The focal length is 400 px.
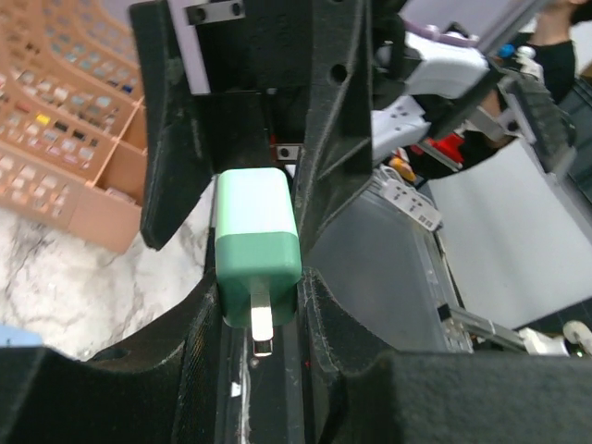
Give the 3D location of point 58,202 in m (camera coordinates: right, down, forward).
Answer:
(-0.252, -0.021, 0.414)

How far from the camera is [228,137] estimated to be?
0.23 metres

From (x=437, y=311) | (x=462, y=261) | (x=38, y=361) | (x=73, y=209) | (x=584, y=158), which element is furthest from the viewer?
(x=462, y=261)

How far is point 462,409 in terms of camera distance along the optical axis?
0.03 m

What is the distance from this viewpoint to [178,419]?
0.231 feet

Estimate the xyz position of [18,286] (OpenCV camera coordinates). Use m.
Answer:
(-0.274, 0.063, 0.382)

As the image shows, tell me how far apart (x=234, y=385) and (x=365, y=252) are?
413mm

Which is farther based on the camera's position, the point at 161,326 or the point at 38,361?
the point at 161,326

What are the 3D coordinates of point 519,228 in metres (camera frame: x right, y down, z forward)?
(1.188, 0.033, 2.167)

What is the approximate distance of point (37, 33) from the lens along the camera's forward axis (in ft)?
1.46

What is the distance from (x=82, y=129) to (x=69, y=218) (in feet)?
0.33

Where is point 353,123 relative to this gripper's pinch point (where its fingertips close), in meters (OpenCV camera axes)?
(0.041, -0.069, 0.050)

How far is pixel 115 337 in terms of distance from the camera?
41.1cm

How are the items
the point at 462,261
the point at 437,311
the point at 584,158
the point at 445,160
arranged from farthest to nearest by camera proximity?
the point at 462,261 > the point at 584,158 > the point at 445,160 > the point at 437,311

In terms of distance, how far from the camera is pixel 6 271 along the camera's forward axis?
0.38 meters

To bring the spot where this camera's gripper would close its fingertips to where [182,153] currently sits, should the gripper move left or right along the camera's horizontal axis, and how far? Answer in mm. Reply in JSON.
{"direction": "left", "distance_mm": 47}

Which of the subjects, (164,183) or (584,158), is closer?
(164,183)

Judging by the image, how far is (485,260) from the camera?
2245 mm

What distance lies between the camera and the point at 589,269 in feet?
5.97

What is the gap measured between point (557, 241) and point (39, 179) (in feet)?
7.26

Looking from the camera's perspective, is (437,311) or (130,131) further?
(437,311)

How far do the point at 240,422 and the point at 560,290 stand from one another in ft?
6.33

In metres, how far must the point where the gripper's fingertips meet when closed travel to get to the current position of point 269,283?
0.03

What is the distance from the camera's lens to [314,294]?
0.11 meters

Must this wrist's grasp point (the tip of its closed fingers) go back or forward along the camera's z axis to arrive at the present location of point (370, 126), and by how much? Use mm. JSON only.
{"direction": "forward", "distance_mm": 50}

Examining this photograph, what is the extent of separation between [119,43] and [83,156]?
0.760 feet

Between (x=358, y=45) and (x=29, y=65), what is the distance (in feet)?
1.54
